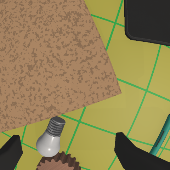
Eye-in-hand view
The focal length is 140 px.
Compared with the jaws, is the pen near (163,132) on the left or the right? right
Along the approach vector, what's the offset from the TCP to the pen near (163,132)? [centimetres] about 1.4cm
How far should I advance the hand so its fingertips are level with the bulb near (51,137)? [centimetres] about 1.8cm
The bulb near (51,137) right of the gripper? (yes/no) no
